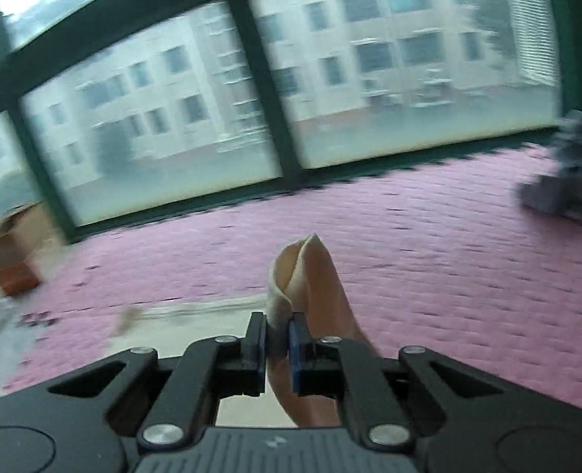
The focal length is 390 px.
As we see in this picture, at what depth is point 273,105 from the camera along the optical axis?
26.72 inches

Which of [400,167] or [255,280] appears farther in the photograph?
[400,167]

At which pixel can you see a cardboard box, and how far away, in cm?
(12,254), 68.9 cm

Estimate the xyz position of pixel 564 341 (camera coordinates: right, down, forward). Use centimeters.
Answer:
(24.9, 9.6, 27.5)

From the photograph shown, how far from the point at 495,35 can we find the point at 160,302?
0.748 metres

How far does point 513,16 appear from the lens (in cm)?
55.2

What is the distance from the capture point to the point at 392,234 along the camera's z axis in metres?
0.517

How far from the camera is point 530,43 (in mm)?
572

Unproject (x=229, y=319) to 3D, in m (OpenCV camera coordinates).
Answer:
(-0.074, 0.100, 0.453)

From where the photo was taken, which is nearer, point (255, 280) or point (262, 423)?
point (262, 423)

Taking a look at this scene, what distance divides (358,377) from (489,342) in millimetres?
298

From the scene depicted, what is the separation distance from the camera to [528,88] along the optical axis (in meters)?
0.620

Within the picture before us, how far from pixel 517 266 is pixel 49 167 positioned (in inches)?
39.20

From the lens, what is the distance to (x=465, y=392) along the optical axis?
73 mm

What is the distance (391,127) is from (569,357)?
1.803 ft

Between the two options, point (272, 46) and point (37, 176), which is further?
point (37, 176)

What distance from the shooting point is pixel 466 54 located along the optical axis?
0.610 meters

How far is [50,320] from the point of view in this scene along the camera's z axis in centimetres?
56.8
